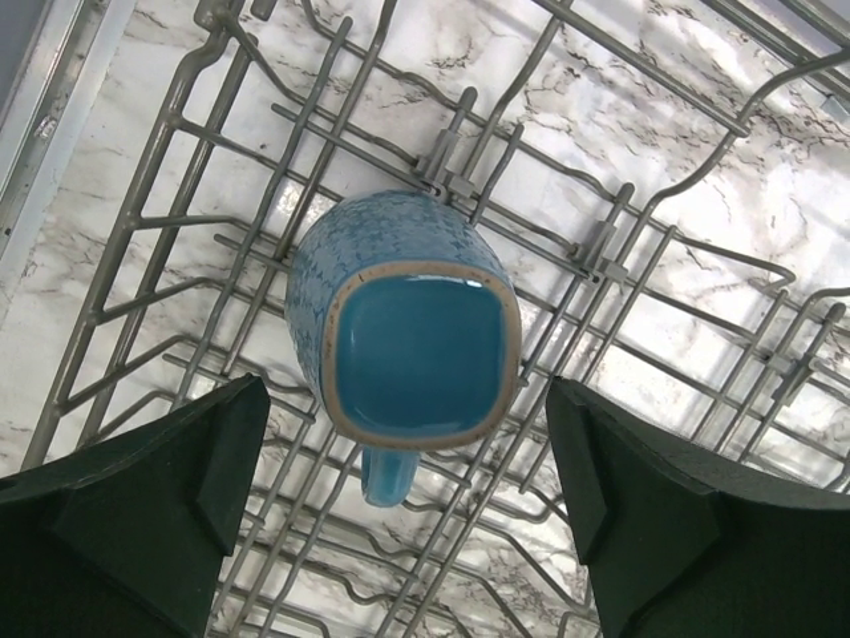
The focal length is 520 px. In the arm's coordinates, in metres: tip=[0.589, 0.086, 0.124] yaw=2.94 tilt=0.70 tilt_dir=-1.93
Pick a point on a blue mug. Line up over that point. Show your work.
Blue mug: pixel (403, 311)
Going straight down, the gripper lands at: (405, 391)
Offset right in the picture ≈ -0.002 m
Offset up in the picture ≈ 0.026 m
Picture right, in the arm's axes = (cos(yaw), sin(yaw)) = (cos(2.94), sin(2.94)) = (-0.980, 0.200)
Picture up, in the arm's axes = (-sin(yaw), cos(yaw)) = (-0.200, -0.980)
Move = offset right × picture right + offset up × picture up = -0.002 × (-0.980, 0.200) + 0.026 × (-0.200, -0.980) = (-0.003, -0.026) m
New position = tip + move = (0.589, 0.086) + (-0.003, -0.026) = (0.586, 0.060) m
Distance to move = √((-0.003)² + (-0.026)²) = 0.026 m
Lined up already (within 0.02 m)? 0.026 ≥ 0.02, so no
